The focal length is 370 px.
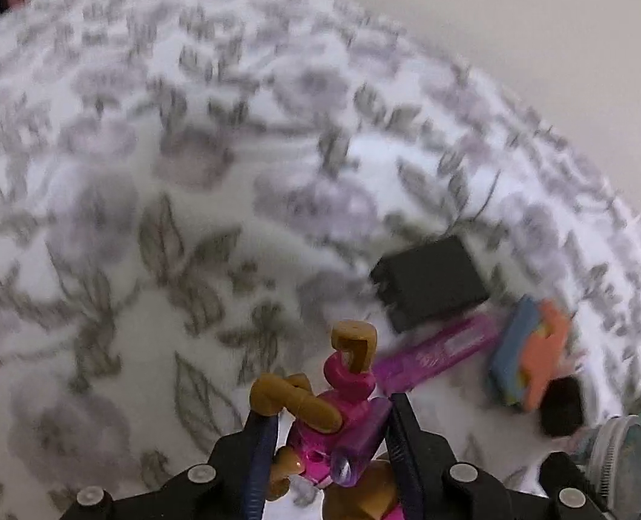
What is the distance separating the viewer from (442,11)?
0.338 m

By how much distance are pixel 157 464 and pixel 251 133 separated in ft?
0.673

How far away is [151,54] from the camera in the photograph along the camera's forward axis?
0.268 meters

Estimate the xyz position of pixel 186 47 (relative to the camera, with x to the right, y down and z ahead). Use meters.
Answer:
(-0.118, -0.193, 0.278)

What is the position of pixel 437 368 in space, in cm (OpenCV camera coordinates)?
(6.0, 5.5, 17.9)

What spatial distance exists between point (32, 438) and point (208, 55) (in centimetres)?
30.4

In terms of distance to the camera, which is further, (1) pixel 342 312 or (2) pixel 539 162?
(2) pixel 539 162

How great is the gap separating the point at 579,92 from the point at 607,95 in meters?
0.033

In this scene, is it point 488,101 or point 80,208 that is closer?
point 80,208

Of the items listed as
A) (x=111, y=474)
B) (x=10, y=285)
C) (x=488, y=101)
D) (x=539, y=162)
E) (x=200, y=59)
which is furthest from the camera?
(x=488, y=101)

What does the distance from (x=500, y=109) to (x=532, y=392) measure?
27.9cm

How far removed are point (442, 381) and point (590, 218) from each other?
0.781 feet

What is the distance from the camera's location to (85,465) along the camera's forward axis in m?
0.131

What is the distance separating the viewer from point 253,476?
7.3 cm

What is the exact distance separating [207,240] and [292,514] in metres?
0.146

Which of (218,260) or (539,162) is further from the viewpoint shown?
(539,162)

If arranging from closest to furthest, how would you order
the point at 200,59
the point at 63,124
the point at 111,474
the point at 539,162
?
the point at 111,474 < the point at 63,124 < the point at 200,59 < the point at 539,162

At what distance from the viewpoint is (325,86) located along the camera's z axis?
278mm

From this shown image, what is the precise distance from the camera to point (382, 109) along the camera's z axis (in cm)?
27.7

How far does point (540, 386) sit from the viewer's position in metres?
0.176

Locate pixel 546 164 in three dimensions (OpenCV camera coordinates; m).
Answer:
(0.213, -0.098, 0.300)

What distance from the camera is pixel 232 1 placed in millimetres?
333

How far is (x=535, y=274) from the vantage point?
0.234 meters
